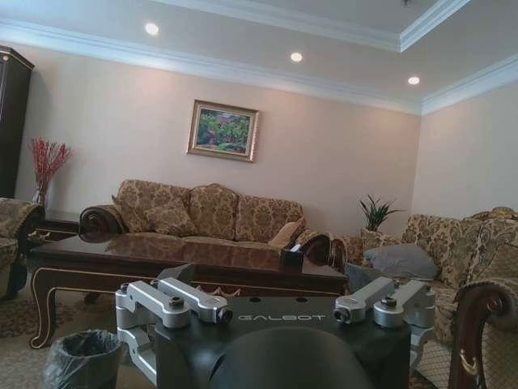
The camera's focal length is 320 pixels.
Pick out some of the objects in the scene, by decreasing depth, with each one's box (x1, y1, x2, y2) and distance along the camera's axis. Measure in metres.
framed painting: [187, 100, 258, 162]; 3.799 m
green potted plant: [359, 194, 402, 232]; 3.780 m
beige patterned cushion: [236, 195, 304, 242]; 3.527 m
brown floral sofa: [79, 180, 330, 264]; 3.487 m
beige patterned cushion: [189, 184, 238, 240]; 3.482 m
red branch bouquet: [30, 139, 71, 207]; 3.407 m
beige patterned cushion: [117, 180, 190, 210]; 3.369 m
beige patterned cushion: [144, 199, 197, 237]; 3.198 m
beige patterned cushion: [268, 218, 305, 249]; 3.182 m
beige patterned cushion: [112, 196, 152, 233]; 2.949 m
dark wooden side table: [28, 210, 79, 248]; 2.750 m
gray pillow: [364, 244, 439, 280]; 2.335 m
beige patterned cushion: [468, 219, 518, 282]; 2.071 m
brown floral sofa: [331, 207, 518, 389]; 1.441 m
black trash can: [44, 330, 125, 389]; 1.097 m

